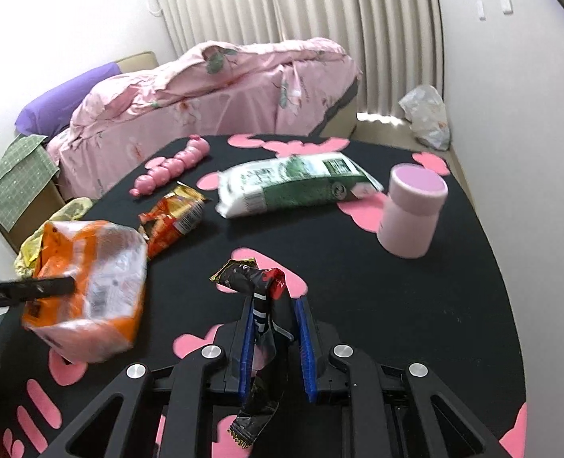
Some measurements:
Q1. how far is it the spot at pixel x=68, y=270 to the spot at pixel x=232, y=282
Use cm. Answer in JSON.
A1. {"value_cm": 17.2}

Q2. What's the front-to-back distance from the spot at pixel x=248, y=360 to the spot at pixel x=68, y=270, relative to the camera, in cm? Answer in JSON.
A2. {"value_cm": 8.7}

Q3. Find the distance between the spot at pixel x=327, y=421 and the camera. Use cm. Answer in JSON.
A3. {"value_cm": 10.6}

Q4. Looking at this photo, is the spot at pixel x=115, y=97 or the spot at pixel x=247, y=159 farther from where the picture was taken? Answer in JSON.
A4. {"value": "spot at pixel x=115, y=97"}

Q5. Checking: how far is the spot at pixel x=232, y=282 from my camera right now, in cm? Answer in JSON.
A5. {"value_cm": 13.5}

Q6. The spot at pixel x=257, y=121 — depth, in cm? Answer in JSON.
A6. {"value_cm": 53.7}

